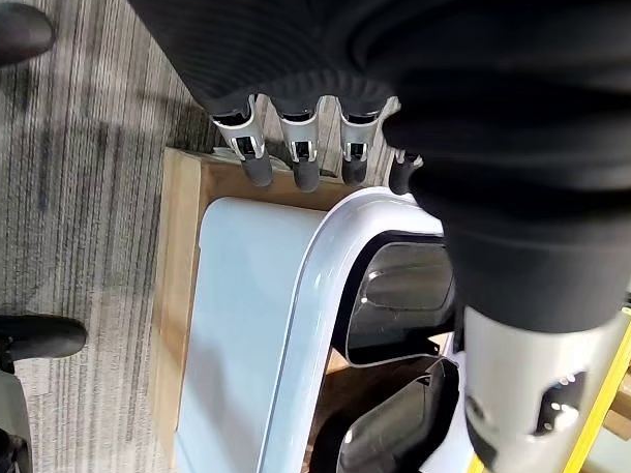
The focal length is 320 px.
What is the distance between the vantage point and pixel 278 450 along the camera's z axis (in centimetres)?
17.0

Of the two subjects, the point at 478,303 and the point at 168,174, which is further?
the point at 168,174

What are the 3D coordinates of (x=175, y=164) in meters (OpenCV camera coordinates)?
(-0.193, -0.099, 0.460)

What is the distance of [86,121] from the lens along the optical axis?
469mm

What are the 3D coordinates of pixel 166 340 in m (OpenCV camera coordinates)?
(-0.229, 0.160, 0.496)

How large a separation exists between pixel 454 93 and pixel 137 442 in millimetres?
783

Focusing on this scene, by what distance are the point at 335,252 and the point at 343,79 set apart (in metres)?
0.097

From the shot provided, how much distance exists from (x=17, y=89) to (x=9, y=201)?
14.5cm

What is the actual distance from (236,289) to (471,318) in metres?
0.269

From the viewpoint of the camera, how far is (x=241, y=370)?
0.294m

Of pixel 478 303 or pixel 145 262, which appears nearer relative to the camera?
pixel 478 303

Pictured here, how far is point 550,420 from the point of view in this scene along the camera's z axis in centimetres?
6.5

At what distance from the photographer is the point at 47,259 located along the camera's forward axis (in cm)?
48.0

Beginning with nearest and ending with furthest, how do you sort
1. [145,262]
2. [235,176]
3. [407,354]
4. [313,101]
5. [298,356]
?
[313,101] → [298,356] → [407,354] → [235,176] → [145,262]

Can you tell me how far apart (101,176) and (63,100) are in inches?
4.09

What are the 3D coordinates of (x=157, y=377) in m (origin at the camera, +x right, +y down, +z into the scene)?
(-0.261, 0.234, 0.532)

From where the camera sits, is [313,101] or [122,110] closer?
[313,101]

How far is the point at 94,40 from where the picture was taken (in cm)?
45.4

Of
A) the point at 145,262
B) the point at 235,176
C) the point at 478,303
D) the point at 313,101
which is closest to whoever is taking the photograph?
the point at 478,303

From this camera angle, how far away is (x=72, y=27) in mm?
440

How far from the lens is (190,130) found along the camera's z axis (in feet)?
1.750

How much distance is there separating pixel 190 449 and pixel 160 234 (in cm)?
31.3

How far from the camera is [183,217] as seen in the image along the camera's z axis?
0.435 metres
